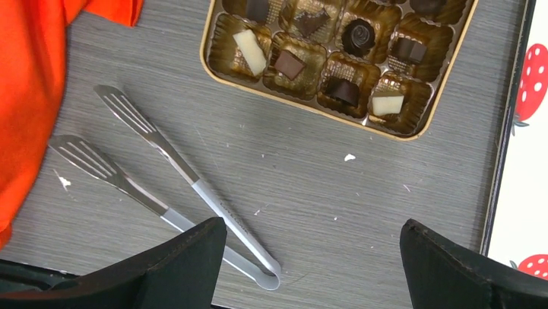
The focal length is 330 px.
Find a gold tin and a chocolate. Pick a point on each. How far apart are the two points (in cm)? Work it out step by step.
Gold tin: pixel (380, 72), depth ≈ 27.3 cm
Chocolate: pixel (357, 37), depth ≈ 26.7 cm
Gap in the image plane ≈ 3.3 cm
Depth gap = 27.3 - 26.7 = 0.6 cm
Straight-line distance = sqrt(gap in the image plane^2 + depth gap^2) = sqrt(3.3^2 + 0.6^2) = 3.4 cm
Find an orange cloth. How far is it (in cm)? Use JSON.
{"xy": [35, 19], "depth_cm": 26.0}
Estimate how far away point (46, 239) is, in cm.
33.4
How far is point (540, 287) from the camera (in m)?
0.072
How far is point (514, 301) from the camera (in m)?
0.064
